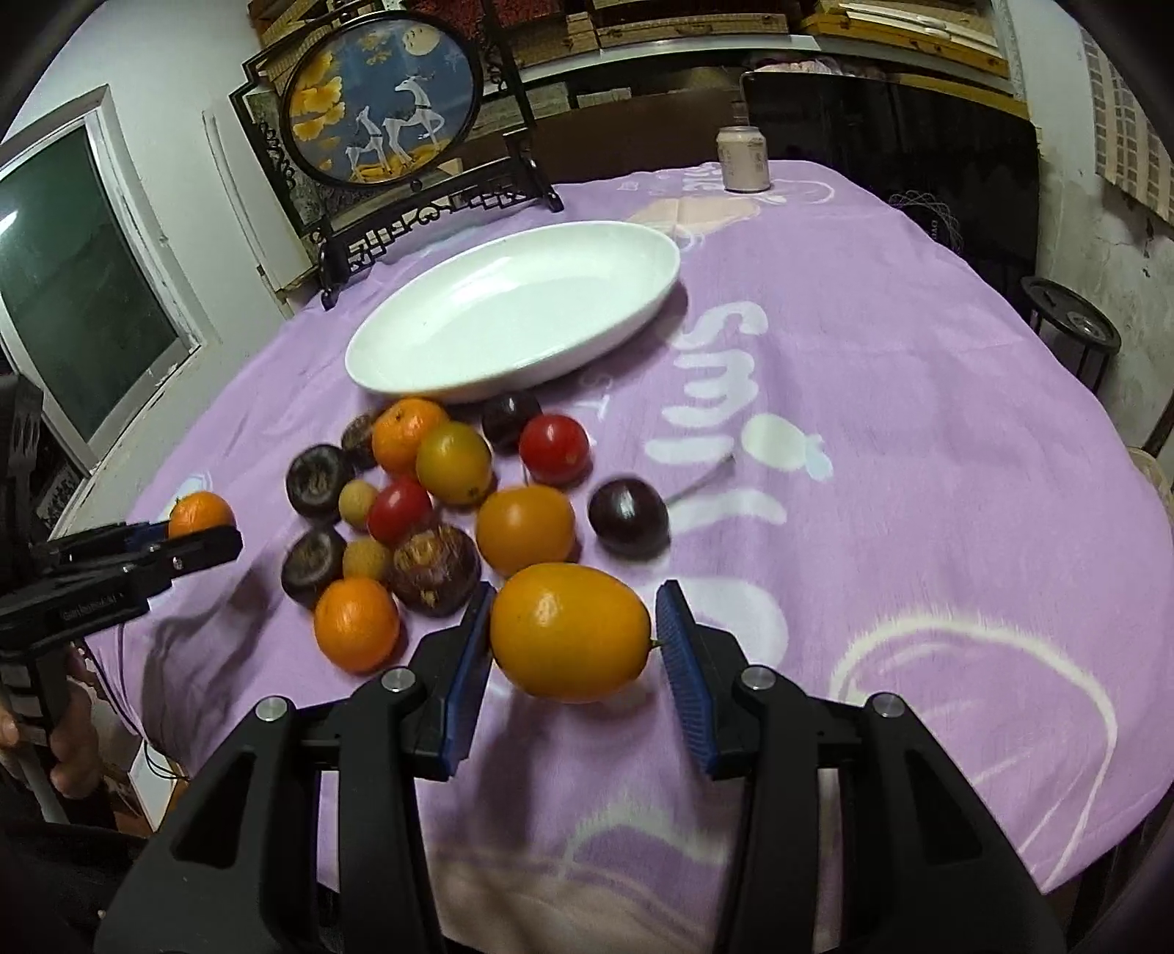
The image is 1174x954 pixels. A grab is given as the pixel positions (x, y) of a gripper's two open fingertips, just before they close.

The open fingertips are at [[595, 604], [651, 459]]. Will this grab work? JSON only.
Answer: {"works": true}

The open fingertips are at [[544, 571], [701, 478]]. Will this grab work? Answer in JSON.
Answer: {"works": false, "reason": "blocked"}

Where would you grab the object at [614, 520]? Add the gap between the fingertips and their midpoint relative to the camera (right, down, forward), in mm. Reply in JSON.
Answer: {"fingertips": [[630, 462], [635, 600]], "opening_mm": 66, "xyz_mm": [19, 16, 168]}

